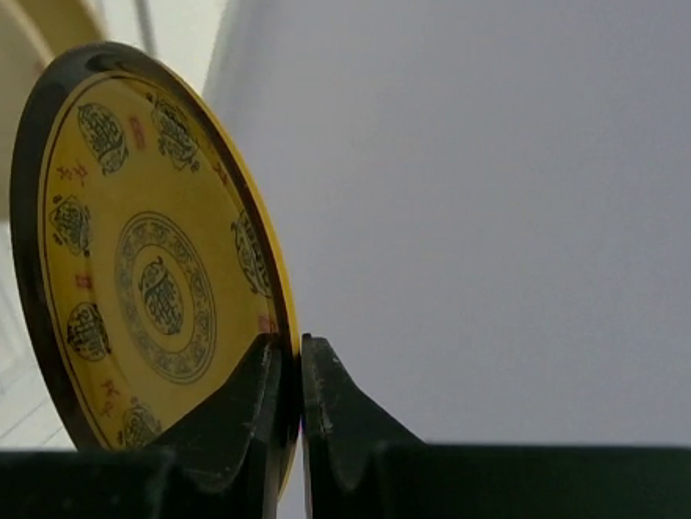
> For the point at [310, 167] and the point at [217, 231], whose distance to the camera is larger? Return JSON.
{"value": "point at [310, 167]"}
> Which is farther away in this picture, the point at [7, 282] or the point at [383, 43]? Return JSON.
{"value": "point at [383, 43]"}
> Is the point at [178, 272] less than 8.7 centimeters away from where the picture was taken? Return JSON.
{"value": false}
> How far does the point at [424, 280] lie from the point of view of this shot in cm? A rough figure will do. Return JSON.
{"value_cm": 50}
